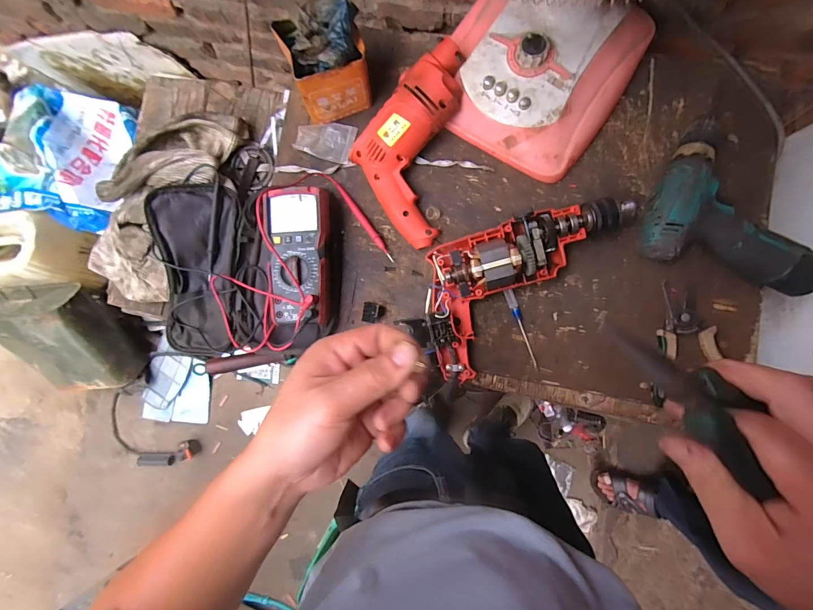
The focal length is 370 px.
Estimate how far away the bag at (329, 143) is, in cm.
54.6
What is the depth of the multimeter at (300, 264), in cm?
50.9
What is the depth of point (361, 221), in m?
0.529
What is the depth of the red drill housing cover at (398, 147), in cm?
50.1
